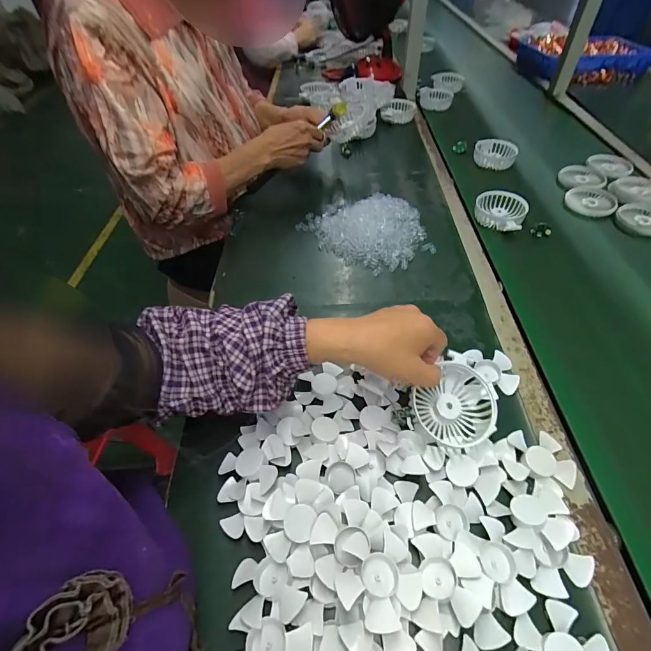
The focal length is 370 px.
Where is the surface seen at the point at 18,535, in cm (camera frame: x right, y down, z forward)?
(-16.5, 11.3, 20.5)

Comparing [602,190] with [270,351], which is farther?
[602,190]

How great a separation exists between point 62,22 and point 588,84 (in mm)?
1562

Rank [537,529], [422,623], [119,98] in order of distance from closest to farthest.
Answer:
[422,623] < [537,529] < [119,98]

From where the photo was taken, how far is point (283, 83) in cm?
146.7

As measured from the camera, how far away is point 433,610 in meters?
0.298

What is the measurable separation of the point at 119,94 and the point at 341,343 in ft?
1.723

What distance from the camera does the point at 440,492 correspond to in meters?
0.365

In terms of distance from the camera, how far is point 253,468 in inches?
15.57

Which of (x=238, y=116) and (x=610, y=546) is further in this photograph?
(x=238, y=116)

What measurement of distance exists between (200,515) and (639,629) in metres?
0.405

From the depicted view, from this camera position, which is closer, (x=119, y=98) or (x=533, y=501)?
(x=533, y=501)

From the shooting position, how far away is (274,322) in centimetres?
35.1

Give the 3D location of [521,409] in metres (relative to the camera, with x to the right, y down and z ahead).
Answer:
(0.235, 0.101, 0.440)

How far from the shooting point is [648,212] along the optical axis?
2.342ft

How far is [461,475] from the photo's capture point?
15.14 inches

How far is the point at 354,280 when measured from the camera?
614 millimetres

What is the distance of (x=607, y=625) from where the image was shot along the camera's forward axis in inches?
11.90

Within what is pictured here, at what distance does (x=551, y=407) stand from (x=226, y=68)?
83.0cm

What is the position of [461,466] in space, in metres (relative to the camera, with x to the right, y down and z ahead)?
(0.144, 0.150, 0.389)

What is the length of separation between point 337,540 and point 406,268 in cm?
43.1

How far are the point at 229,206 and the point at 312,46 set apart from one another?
1198 mm

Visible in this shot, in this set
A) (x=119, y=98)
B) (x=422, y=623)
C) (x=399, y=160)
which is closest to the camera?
(x=422, y=623)
